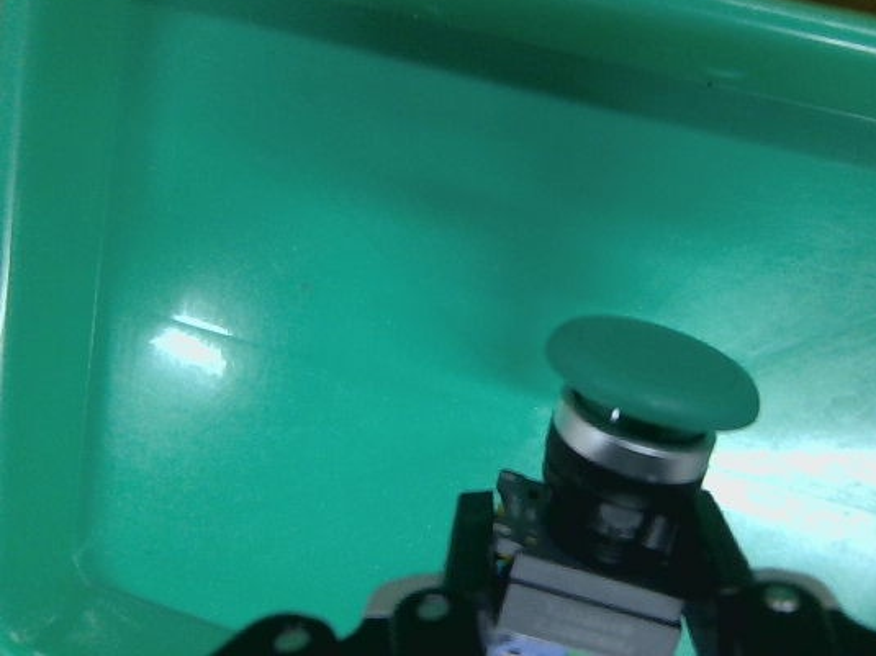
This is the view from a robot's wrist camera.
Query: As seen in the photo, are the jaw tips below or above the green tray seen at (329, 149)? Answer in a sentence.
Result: The jaw tips appear below the green tray seen at (329, 149) in the photo.
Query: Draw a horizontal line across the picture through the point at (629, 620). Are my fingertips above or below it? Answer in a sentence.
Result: In the picture, the fingertips are above the point at (629, 620).
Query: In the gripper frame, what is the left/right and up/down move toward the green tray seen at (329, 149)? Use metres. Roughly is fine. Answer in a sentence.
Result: The alignment correction needed for the green tray seen at (329, 149) in the tool frame is 0.07 metres to the left and 0.08 metres up.
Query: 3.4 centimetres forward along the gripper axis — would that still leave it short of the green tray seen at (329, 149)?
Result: Yes
